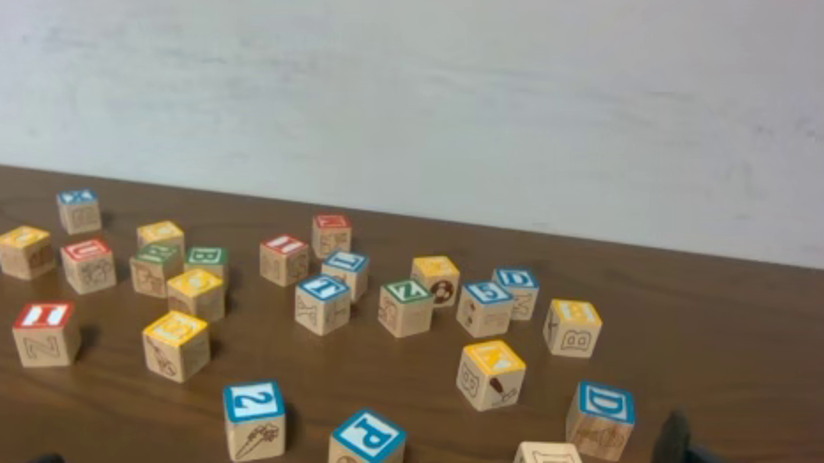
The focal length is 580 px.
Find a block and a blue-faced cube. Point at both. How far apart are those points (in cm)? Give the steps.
Block: at (368, 439), depth ~ 29.4 cm
Blue-faced cube: at (600, 417), depth ~ 32.4 cm
Difference in the image plane ~ 13.2 cm
Depth difference = 32.4 - 29.4 = 3.0 cm
Straight-line distance = sqrt(difference in the image plane**2 + depth difference**2) = sqrt(13.2**2 + 3.0**2) = 13.5 cm
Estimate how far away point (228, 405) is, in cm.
30.6
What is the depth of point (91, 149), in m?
0.640
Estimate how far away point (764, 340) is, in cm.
46.3
